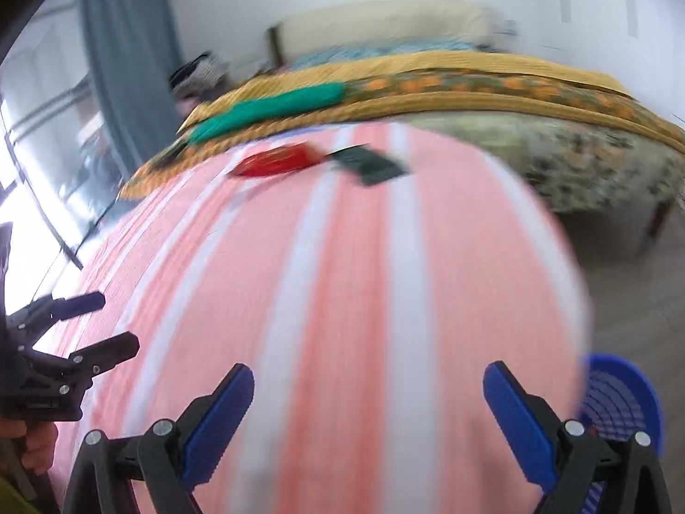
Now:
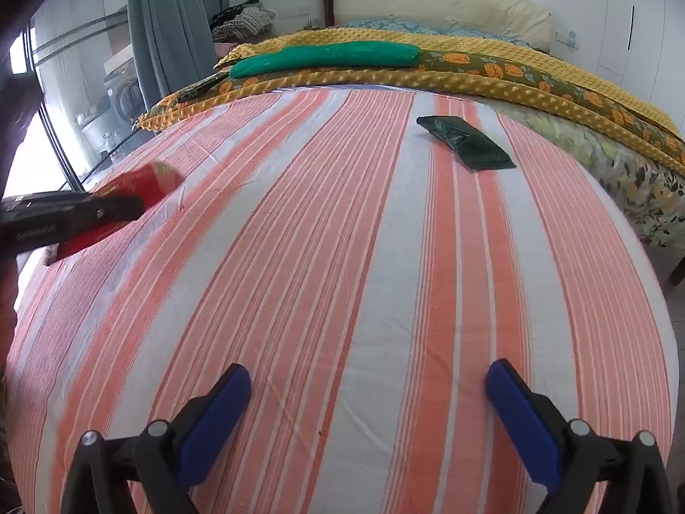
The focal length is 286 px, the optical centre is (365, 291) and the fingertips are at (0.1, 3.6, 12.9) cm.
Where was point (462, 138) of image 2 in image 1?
[360, 164]
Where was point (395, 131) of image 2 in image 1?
[313, 170]
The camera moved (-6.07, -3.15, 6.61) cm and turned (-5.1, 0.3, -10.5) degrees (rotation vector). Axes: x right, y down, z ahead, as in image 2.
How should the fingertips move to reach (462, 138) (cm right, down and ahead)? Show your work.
Same point in image 1: (360, 164)
Lens distortion: too large to triangulate
Depth ≈ 20.8 cm
Right of the camera ≈ 8.1 cm
Down from the camera ≈ -12.9 cm
From the fingertips = (right, down, depth) − fingertips = (8.1, -12.9, 20.8) − (0.1, 3.6, 12.9) = (8.0, -16.5, 7.9) cm
Is that point where the fingertips would close? no
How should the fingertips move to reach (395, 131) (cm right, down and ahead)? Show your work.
Same point in image 1: (313, 170)
Lens distortion: too large to triangulate
Depth ≈ 24.4 cm
Right of the camera ≈ 2.8 cm
Down from the camera ≈ -15.3 cm
From the fingertips = (right, down, depth) − fingertips = (2.8, -15.3, 24.4) − (0.1, 3.6, 12.9) = (2.7, -18.9, 11.5) cm
Is that point where the fingertips would close? no
